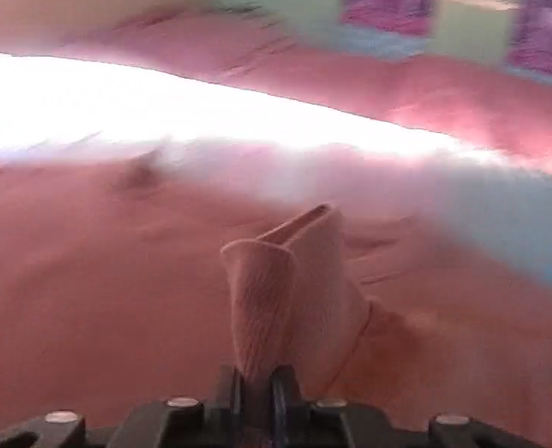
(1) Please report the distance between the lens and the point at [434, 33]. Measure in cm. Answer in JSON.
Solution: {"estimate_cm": 231.1}
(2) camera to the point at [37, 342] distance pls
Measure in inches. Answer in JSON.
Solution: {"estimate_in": 8.6}
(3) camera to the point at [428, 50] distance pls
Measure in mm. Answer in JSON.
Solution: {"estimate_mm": 2349}
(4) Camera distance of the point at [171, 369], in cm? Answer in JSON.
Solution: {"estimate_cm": 21.8}
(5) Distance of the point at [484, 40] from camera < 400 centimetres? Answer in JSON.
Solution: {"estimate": true}
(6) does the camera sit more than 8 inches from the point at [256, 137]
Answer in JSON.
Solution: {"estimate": true}
